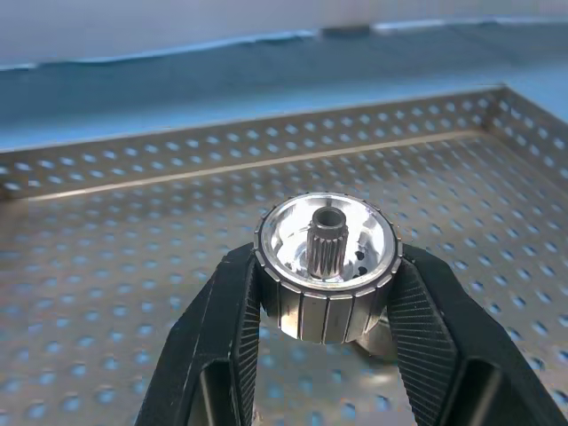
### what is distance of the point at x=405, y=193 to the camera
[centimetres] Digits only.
27.7

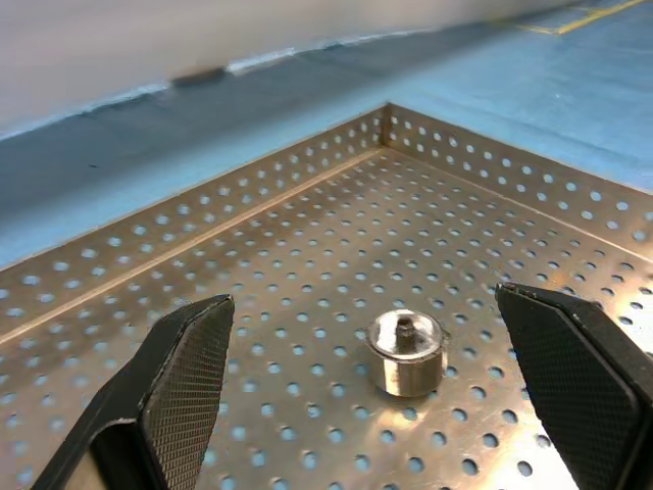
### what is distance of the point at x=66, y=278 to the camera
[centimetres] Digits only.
24.0

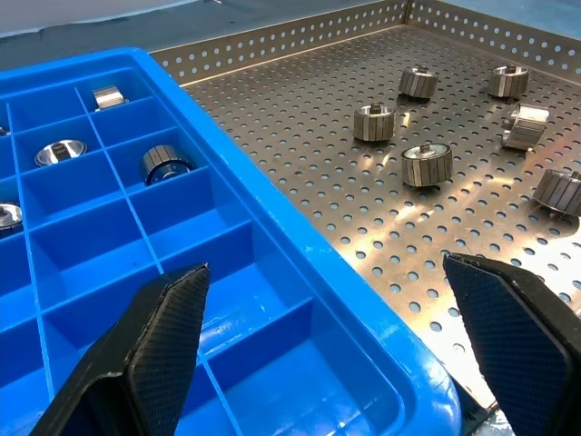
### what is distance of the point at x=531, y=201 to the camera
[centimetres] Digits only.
26.7

